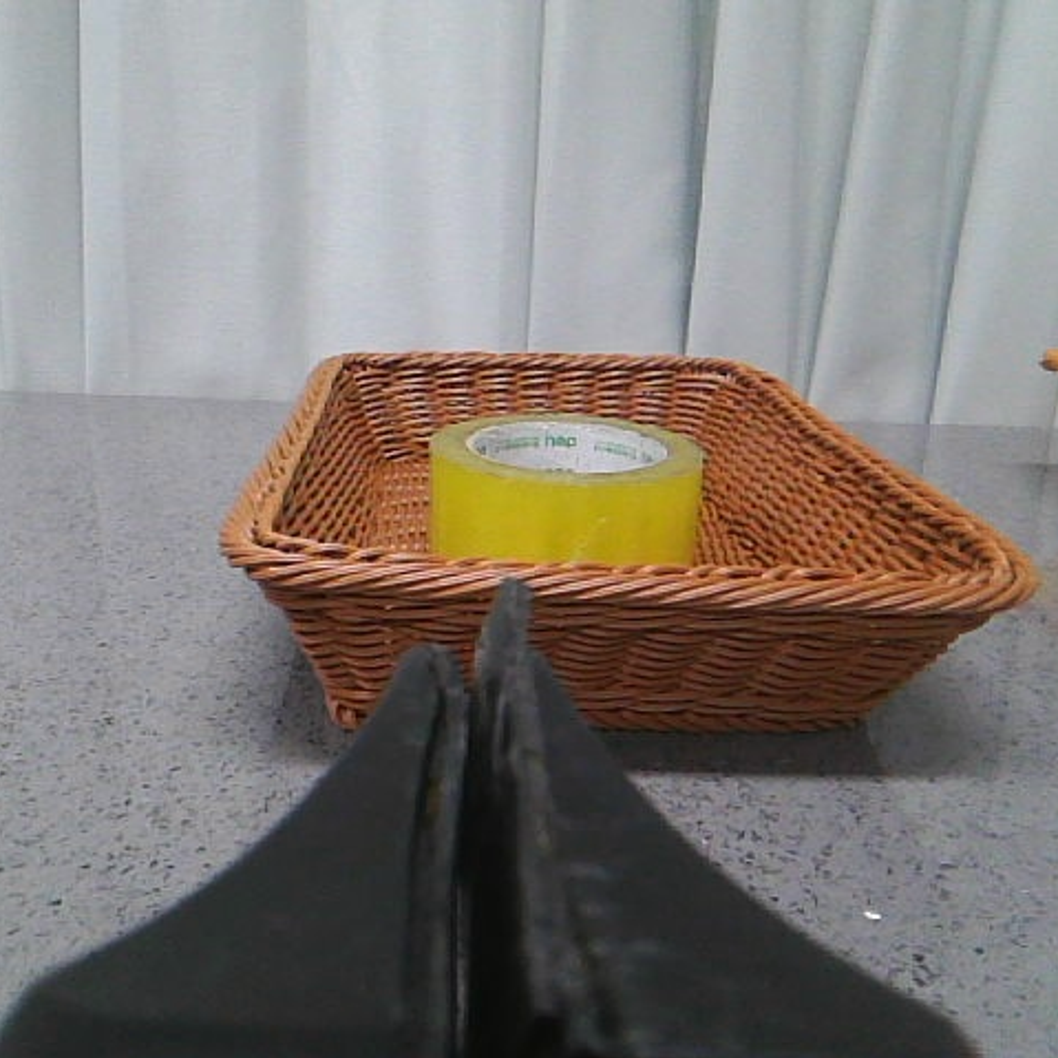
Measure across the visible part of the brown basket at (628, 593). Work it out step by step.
Real span ≈ 24.1 cm
Opposite edges: (221, 539), (1012, 544)
Span in pixels = sqrt((1012 - 221)^2 + (544 - 539)^2) = 791 px
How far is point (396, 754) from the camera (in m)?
0.093
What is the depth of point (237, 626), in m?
0.417
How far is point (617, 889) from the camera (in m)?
0.072
